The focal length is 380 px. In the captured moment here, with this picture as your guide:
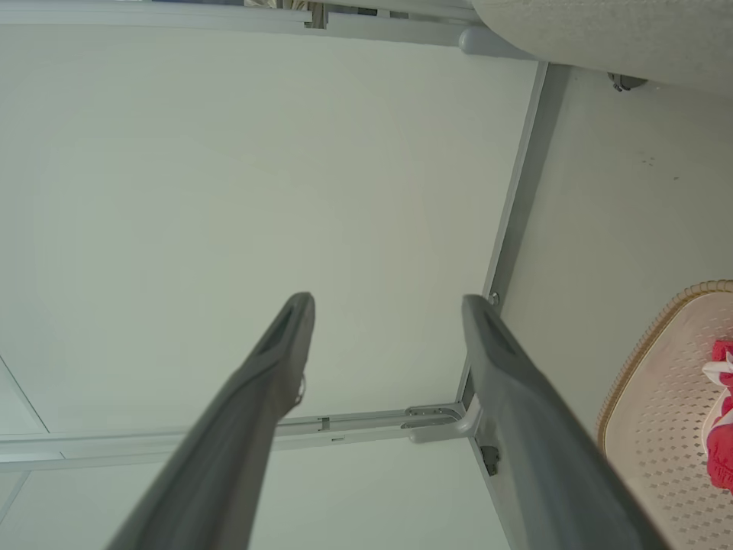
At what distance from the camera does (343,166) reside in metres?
0.735

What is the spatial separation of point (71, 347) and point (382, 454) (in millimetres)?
800

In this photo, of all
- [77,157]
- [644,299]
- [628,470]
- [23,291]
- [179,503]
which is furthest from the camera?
[23,291]

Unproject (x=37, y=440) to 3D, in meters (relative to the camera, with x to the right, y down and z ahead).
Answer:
(-0.878, 0.441, 0.978)

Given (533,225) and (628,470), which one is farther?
(533,225)

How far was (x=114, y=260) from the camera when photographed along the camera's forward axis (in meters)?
0.775

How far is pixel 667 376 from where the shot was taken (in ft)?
1.314

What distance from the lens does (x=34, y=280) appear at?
0.775 meters

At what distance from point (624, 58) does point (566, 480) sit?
0.282 meters

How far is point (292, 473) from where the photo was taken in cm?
92.5

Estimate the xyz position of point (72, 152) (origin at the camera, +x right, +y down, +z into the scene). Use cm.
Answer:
(-52.5, -21.9, 66.2)

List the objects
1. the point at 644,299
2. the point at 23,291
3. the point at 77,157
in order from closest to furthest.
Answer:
1. the point at 644,299
2. the point at 77,157
3. the point at 23,291

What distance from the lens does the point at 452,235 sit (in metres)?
0.845

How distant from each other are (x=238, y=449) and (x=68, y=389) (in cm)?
116.4

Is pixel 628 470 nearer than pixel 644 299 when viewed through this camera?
Yes

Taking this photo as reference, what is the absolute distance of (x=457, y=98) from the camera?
27.29 inches

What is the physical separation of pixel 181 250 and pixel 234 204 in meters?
0.156

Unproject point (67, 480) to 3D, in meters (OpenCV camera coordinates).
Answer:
(-0.715, 0.493, 0.879)

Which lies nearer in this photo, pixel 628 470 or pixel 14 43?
pixel 628 470

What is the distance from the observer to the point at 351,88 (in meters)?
0.665

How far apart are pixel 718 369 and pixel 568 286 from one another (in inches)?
14.49

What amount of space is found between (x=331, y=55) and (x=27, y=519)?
116.1 cm

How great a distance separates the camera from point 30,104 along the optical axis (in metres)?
0.616
